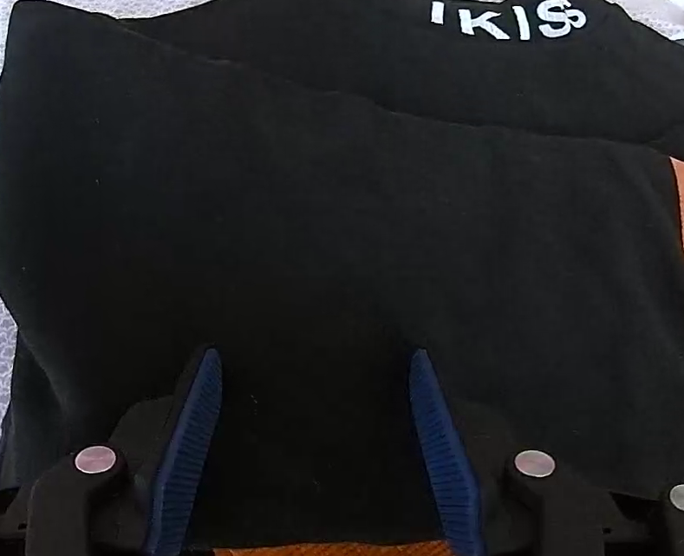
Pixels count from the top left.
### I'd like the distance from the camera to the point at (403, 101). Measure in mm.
around 174 millimeters

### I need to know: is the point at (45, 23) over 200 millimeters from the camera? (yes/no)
no

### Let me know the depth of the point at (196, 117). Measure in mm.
around 151 millimeters

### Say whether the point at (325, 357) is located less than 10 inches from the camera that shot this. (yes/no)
yes

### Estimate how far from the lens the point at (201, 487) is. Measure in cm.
around 10 centimeters

